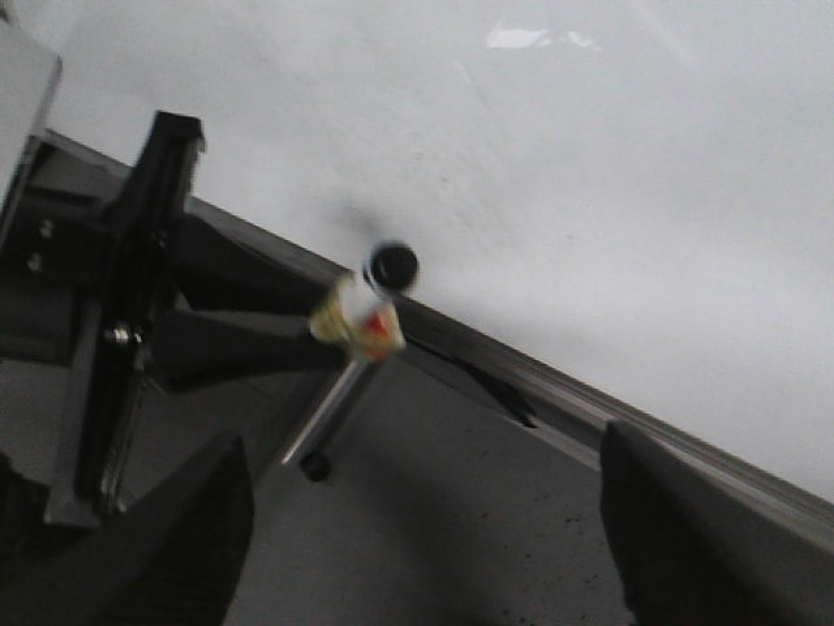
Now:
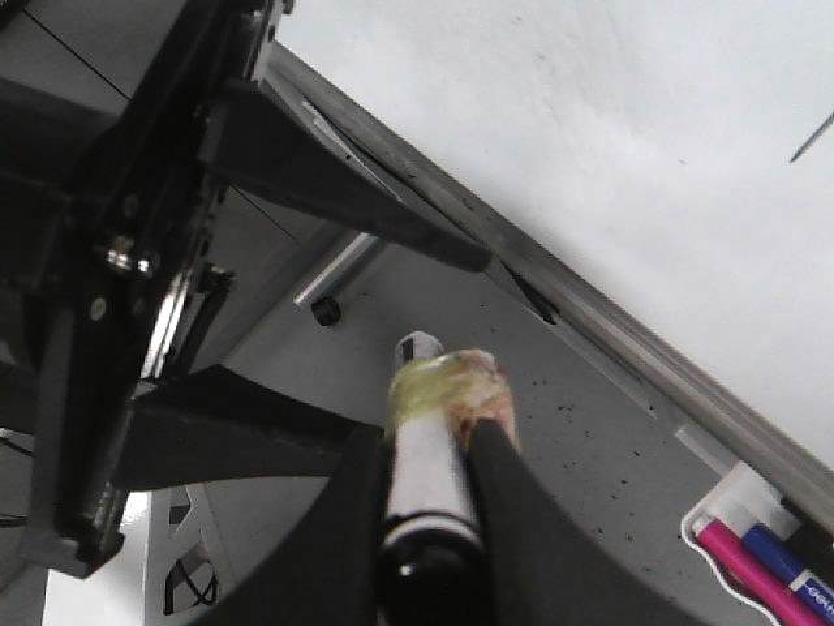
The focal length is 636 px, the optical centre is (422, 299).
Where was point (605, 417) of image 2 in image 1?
hidden
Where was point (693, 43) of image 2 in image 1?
[553, 145]
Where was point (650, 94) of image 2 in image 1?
[533, 189]
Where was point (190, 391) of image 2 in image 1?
moved
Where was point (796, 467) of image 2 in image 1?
[738, 476]
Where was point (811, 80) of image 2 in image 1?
[642, 153]
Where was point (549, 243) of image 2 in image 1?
[488, 330]
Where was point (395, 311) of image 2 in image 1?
[384, 454]
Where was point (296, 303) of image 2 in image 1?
[283, 463]
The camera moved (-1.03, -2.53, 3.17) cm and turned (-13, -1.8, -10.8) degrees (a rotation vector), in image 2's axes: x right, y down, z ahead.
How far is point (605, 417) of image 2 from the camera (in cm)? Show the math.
Match in image 1: hidden, so can't triangulate
Estimated depth ≈ 108.7 cm
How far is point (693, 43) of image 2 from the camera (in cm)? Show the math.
Match in image 1: (553, 145)
Lens distortion: small
Without the rotation = (553, 145) rotated by (13, 1.8, 10.8) degrees = (629, 12)
Parallax in x = 629 − 693 = -64 px
Pixels from centre = 629 − 422 = 207 px
Depth = (focal length × move right − pixels from centre × move ahead) ÷ parallax = (636 × (-1.03) − 207 × 3.17) ÷ (-64) = (-655.08 − 656.19) ÷ (-64) = -1311.27 ÷ (-64) = 20.5 cm
